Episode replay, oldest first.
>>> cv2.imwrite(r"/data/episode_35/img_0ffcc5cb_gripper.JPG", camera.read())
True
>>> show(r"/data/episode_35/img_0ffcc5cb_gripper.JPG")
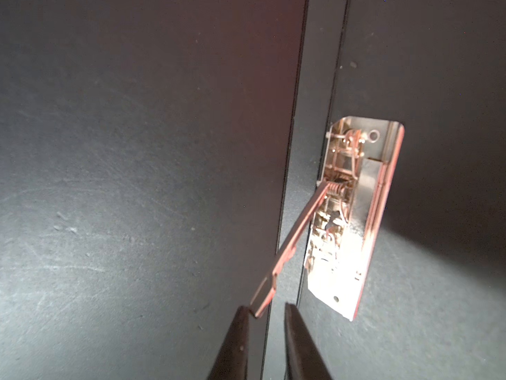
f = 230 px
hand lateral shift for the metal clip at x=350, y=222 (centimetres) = right 4.6
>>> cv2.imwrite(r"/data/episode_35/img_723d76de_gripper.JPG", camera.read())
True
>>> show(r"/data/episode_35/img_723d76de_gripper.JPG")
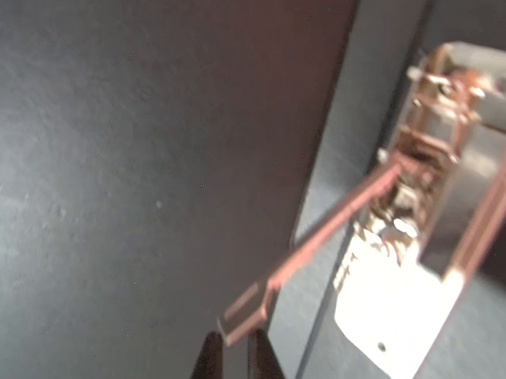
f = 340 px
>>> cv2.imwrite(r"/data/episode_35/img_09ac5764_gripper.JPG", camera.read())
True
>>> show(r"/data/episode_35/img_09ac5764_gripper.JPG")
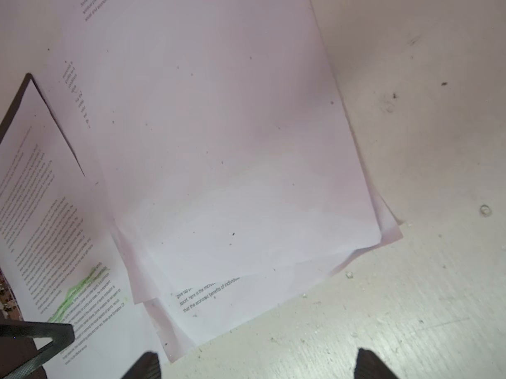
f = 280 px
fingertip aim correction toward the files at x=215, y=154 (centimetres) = left 2.7 / up 2.7
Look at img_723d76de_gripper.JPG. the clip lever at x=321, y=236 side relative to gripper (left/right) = right
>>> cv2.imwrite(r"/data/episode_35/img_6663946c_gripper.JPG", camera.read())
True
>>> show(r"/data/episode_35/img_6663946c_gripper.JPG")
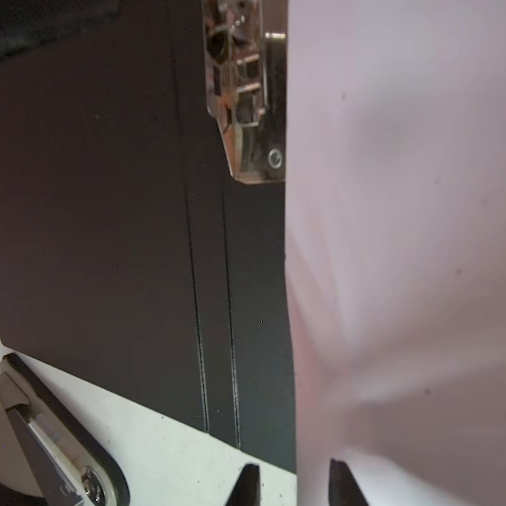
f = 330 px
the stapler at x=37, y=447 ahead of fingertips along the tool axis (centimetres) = 9.9
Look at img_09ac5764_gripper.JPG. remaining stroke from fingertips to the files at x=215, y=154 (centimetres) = 14.1
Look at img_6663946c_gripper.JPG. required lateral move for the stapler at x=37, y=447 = left
